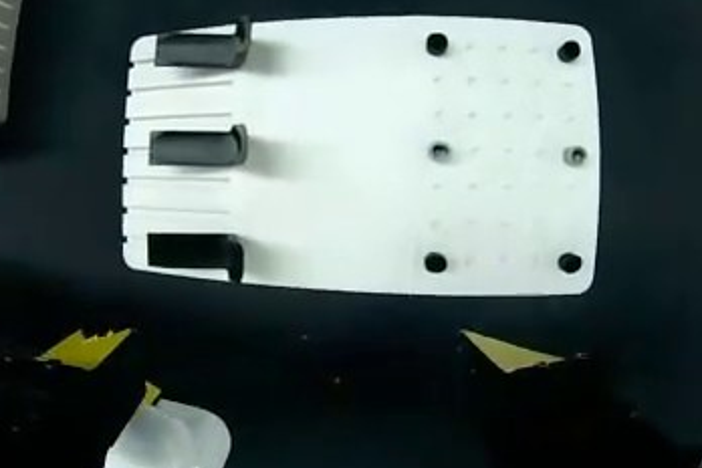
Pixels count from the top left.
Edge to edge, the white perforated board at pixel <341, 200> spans 0.157 m.
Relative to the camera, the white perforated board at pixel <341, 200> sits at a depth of 0.238 m.
